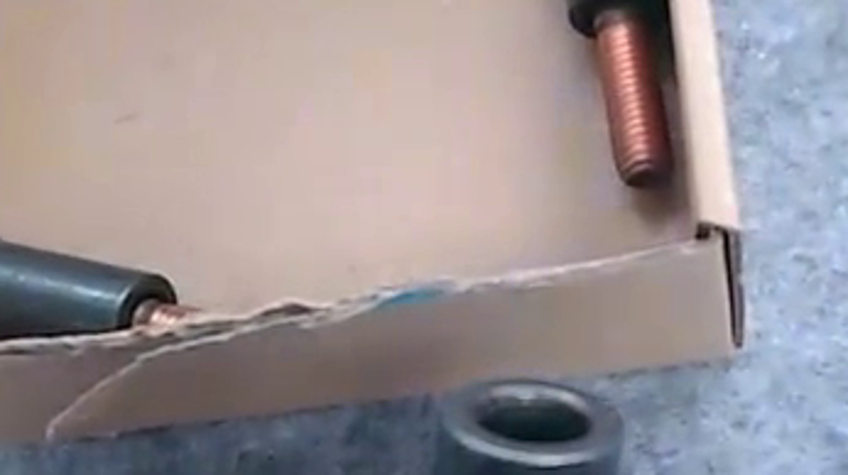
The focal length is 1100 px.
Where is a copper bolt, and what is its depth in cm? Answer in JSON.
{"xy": [633, 96], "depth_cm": 18.5}
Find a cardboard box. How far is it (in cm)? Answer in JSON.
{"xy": [197, 11], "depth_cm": 22.0}
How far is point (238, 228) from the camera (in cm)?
20.2
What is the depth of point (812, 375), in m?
0.18
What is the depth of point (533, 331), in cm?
15.7
